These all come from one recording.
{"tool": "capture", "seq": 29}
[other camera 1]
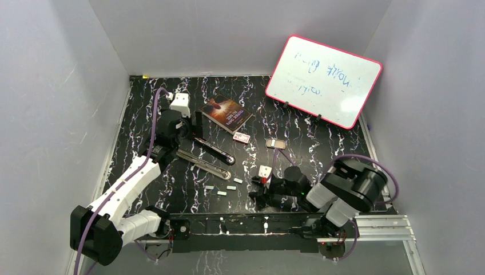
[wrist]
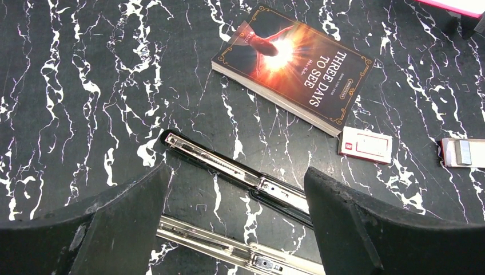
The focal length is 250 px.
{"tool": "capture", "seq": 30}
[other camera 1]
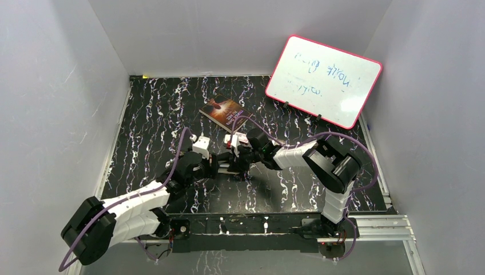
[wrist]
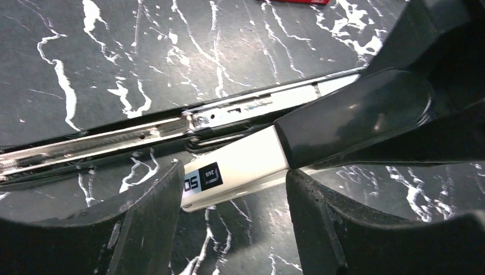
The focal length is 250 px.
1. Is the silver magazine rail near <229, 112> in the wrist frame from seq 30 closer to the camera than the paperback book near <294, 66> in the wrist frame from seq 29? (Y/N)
Y
